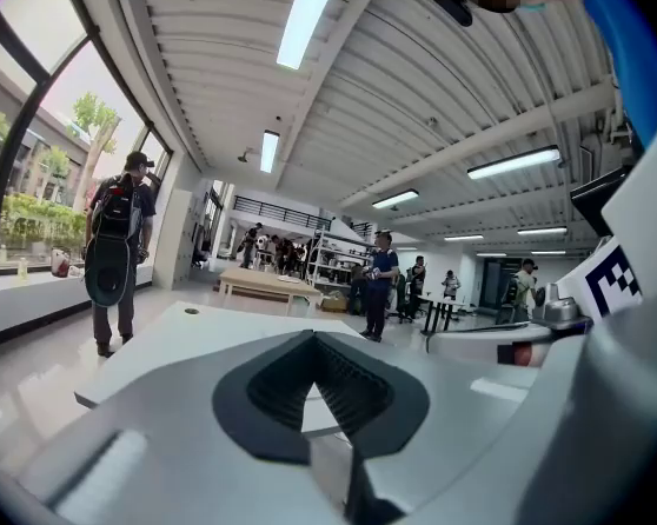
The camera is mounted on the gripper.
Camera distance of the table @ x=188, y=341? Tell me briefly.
The camera is separated from the table @ x=188, y=341 by 1.3ft.
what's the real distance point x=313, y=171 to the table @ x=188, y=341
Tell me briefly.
distance from point x=313, y=171 to the table @ x=188, y=341 is roughly 12.1ft
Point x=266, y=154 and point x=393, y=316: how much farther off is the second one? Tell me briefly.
Seen from the camera, point x=393, y=316 lies further off than point x=266, y=154 by about 7.3ft.
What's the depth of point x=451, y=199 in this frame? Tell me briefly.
Measured from the camera, point x=451, y=199 is 11.2ft away.
